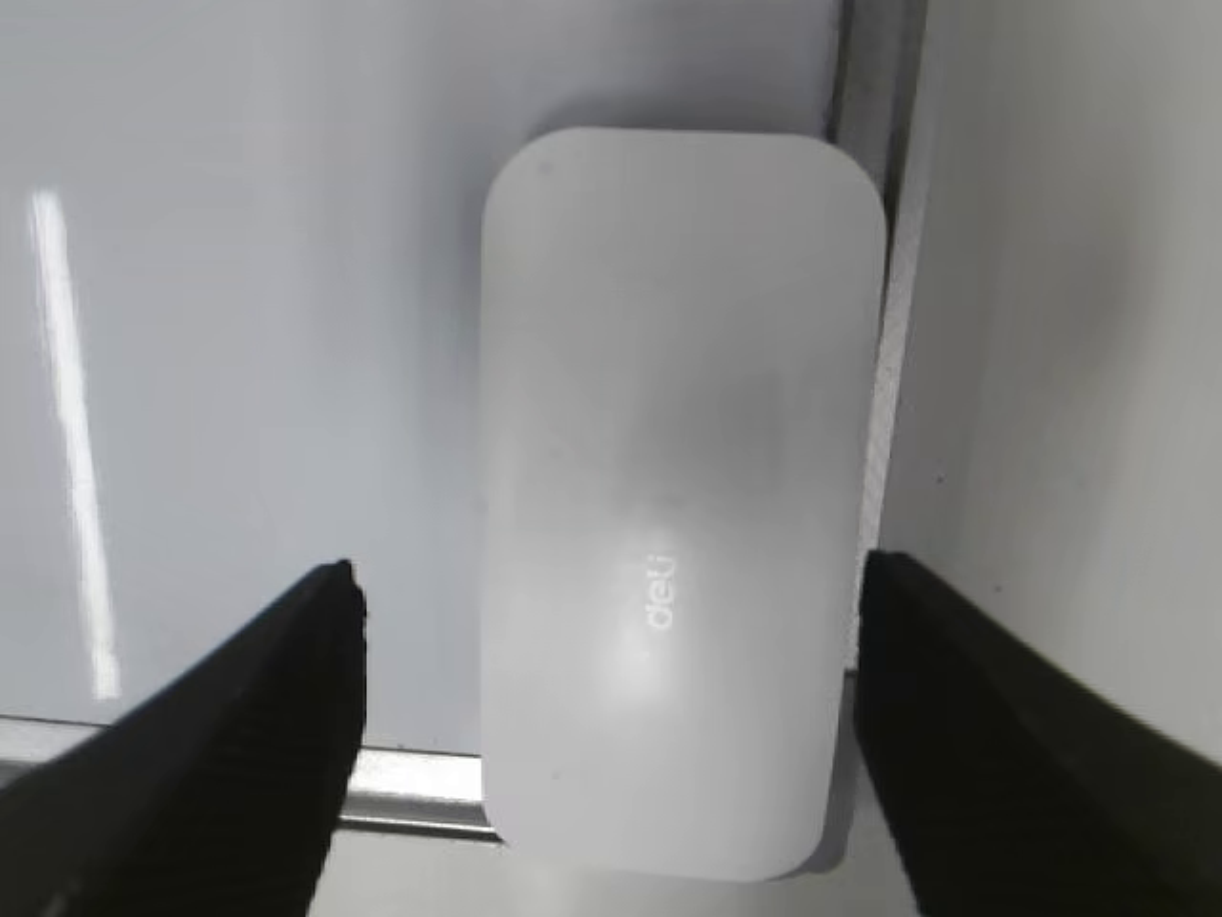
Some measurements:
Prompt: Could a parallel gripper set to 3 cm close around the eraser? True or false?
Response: False

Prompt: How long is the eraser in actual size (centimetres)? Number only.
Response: 12.5

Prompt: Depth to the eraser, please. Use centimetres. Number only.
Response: 14.9

